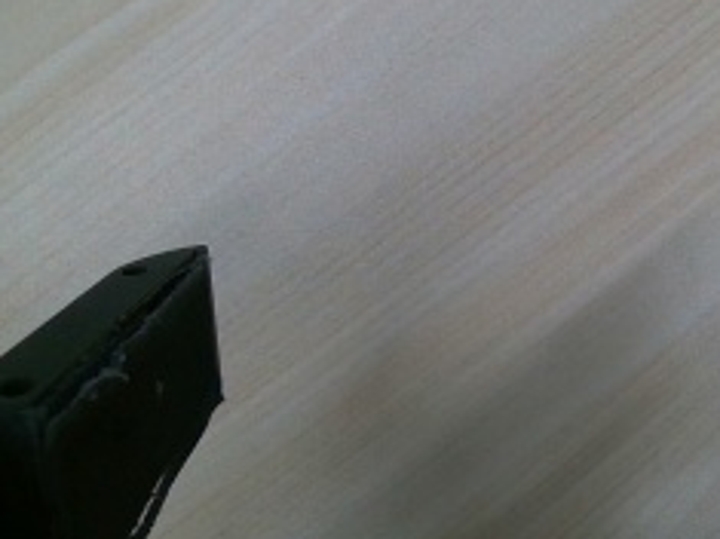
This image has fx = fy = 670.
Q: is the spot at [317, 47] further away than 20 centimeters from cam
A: No.
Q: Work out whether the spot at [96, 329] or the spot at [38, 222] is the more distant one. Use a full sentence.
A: Measured from the camera, the farther of the spot at [96, 329] and the spot at [38, 222] is the spot at [38, 222].
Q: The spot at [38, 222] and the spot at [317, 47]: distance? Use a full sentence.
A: In the real scene, the spot at [38, 222] and the spot at [317, 47] are separated by 6.9 centimeters, point to point.
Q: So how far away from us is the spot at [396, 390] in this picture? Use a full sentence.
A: The depth of the spot at [396, 390] is 13.3 centimeters.
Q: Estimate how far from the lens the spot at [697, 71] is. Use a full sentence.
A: The spot at [697, 71] appears at a camera distance of 12.9 centimeters.
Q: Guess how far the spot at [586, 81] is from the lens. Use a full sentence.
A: The spot at [586, 81] appears at a camera distance of 13.3 centimeters.
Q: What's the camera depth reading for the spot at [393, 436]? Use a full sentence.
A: The depth of the spot at [393, 436] is 13.3 centimeters.
